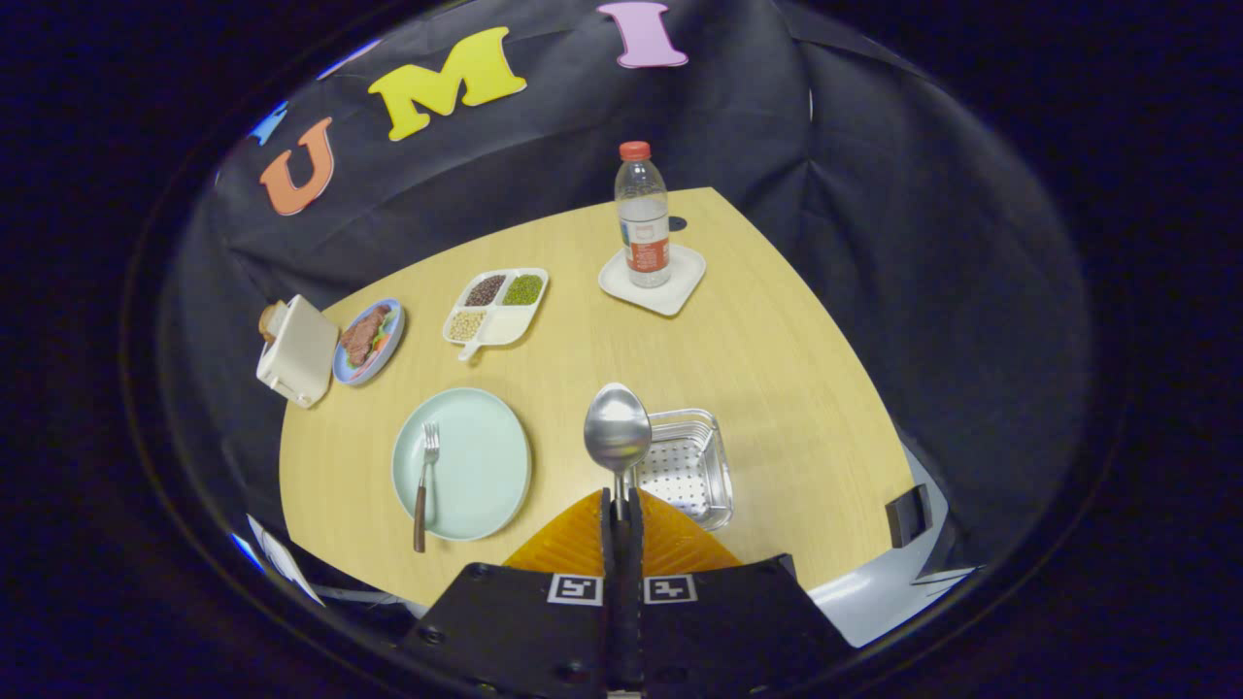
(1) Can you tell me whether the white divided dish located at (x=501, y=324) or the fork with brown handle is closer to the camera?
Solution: the fork with brown handle
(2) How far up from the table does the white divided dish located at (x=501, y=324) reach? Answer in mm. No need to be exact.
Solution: 18 mm
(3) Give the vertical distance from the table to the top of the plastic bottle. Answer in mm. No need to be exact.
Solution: 227 mm
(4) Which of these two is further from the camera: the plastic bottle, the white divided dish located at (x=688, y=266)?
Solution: the white divided dish
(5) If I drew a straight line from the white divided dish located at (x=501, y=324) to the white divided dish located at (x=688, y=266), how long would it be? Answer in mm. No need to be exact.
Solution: 293 mm
